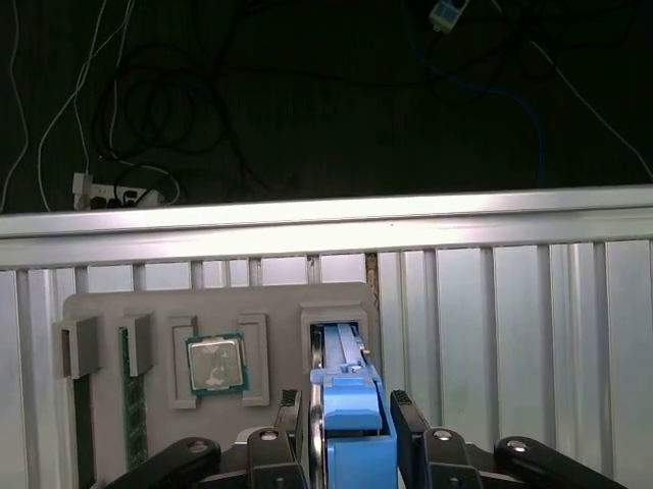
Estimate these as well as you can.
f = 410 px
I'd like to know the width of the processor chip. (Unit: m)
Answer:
0.037 m
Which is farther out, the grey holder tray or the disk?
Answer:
the grey holder tray
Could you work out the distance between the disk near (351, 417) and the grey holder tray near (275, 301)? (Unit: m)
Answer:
0.156 m
